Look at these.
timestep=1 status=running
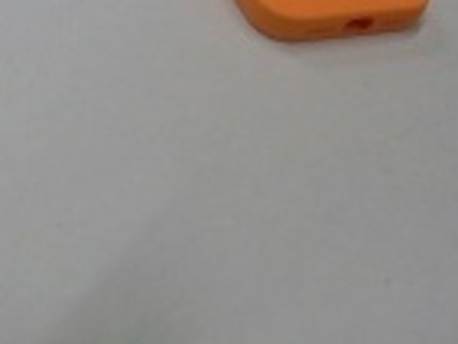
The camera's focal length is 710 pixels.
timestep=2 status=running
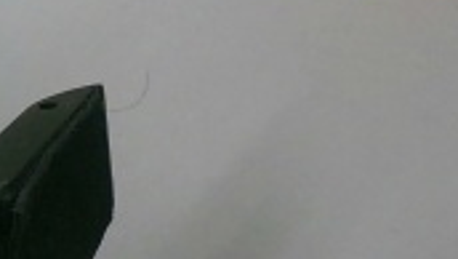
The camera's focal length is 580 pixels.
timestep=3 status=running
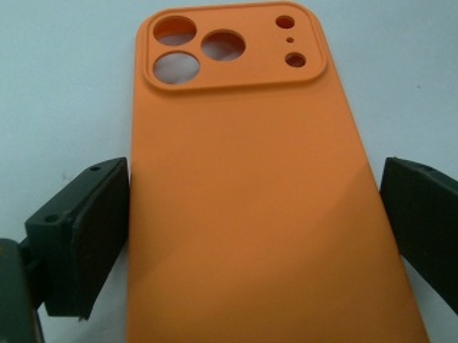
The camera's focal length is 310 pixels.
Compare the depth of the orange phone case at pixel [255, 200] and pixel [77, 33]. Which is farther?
Seen from the camera, of the orange phone case at pixel [255, 200] and pixel [77, 33] the further one is pixel [77, 33].
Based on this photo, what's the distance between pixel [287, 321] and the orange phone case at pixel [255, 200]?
The actual distance between pixel [287, 321] and the orange phone case at pixel [255, 200] is close to 0.030 m.
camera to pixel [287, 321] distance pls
In this image, the depth of pixel [287, 321] is roughly 0.071 m.
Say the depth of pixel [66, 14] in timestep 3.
The z-distance from the camera to pixel [66, 14] in timestep 3 is 0.144 m.
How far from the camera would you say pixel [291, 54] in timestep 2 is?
Pixel [291, 54] in timestep 2 is at a depth of 0.211 m.
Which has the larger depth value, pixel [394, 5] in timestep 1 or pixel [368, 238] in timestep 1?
Of pixel [394, 5] in timestep 1 and pixel [368, 238] in timestep 1, the more remote from the camera is pixel [394, 5] in timestep 1.
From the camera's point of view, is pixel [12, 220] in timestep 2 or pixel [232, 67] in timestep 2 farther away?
Of pixel [232, 67] in timestep 2 and pixel [12, 220] in timestep 2, the one sitting further away is pixel [232, 67] in timestep 2.
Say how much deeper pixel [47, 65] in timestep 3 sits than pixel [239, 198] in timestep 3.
The front-to-back separation from pixel [239, 198] in timestep 3 back to pixel [47, 65] in timestep 3 is 0.046 m.
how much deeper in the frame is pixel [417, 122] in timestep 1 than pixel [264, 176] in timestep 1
Pixel [417, 122] in timestep 1 sits deeper in the scene than pixel [264, 176] in timestep 1, by 0.035 m.
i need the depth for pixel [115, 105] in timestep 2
Pixel [115, 105] in timestep 2 appears at a camera distance of 0.188 m.
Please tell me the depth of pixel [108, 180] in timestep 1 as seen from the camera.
The distance from the camera to pixel [108, 180] in timestep 1 is 0.198 m.
